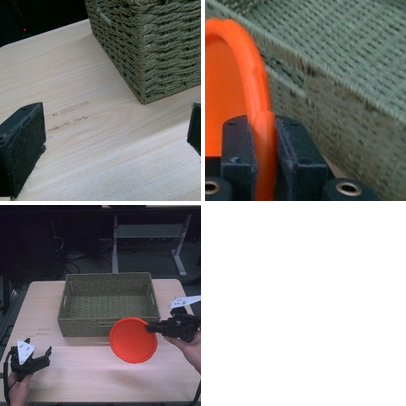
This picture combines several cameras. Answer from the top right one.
> which one is more distant the orange plate at column 211, row 111 or the spot at column 347, row 153
Reply in plain English.
Comparing the orange plate at column 211, row 111 with the spot at column 347, row 153, the object at greater depth is the spot at column 347, row 153.
> How far away does the spot at column 260, row 141 sit from the point where this was shot? Reply in plain English.
The distance between the lens and the spot at column 260, row 141 is 9 cm.
> Is the distance from the camera to the spot at column 323, row 168 smaller than the distance from the camera to the spot at column 398, row 41? True or false?
true
> What distance is the spot at column 324, row 8 from the camera at? Reply in plain English.
In this image, the depth of the spot at column 324, row 8 is roughly 46 cm.
> From the camera, how far is the spot at column 336, row 34? Reply in plain English.
The camera sees the spot at column 336, row 34 at a depth of 43 cm.
> Kindly provide the distance between the orange plate at column 211, row 111 and the spot at column 336, row 34. Reply in plain English.
The spot at column 336, row 34 lies at a distance from the orange plate at column 211, row 111 of about 27 cm.
